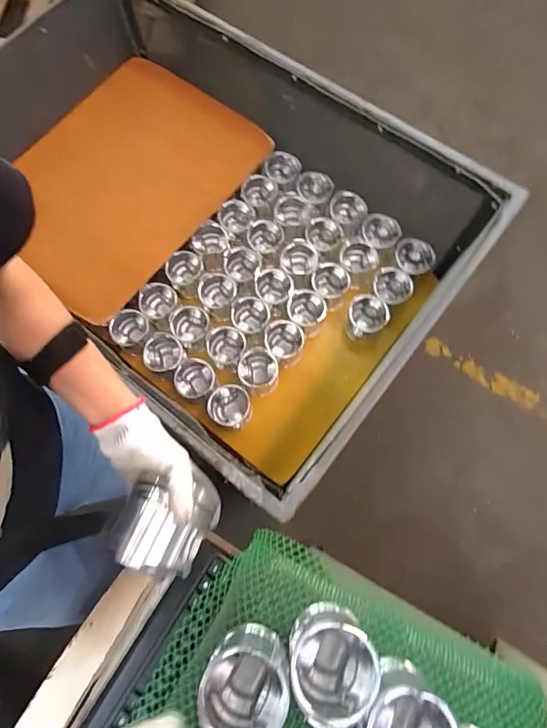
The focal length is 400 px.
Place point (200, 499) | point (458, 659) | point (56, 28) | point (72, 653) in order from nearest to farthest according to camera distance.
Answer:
1. point (200, 499)
2. point (458, 659)
3. point (72, 653)
4. point (56, 28)

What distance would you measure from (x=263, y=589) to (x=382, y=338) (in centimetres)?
64.4

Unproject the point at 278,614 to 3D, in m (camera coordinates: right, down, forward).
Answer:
(0.005, 0.303, 0.482)

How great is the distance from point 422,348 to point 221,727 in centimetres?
119.8

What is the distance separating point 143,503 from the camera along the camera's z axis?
1.276 ft

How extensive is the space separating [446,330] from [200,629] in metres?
1.307

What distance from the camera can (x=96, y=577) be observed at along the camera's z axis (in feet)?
2.014

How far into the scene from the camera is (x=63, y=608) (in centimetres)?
59.6

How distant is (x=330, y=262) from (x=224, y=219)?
288 millimetres

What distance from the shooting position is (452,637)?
1.563 feet

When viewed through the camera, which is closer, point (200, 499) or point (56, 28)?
point (200, 499)

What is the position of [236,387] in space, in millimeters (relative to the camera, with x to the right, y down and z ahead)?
(-83, 52, 890)

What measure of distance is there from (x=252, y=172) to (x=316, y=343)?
461mm

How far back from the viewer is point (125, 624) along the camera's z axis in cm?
55.7

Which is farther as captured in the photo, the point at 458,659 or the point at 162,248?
the point at 162,248

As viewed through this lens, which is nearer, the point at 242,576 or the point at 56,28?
the point at 242,576

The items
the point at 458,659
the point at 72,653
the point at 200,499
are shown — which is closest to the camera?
the point at 200,499

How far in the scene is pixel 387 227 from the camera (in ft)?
3.274

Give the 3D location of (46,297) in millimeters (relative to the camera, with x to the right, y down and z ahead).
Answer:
(-212, -63, 376)

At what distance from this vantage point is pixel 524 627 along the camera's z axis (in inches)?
37.60

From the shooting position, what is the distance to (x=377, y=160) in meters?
0.920

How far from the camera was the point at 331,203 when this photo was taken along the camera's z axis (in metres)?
0.989

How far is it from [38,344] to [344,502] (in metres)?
1.073
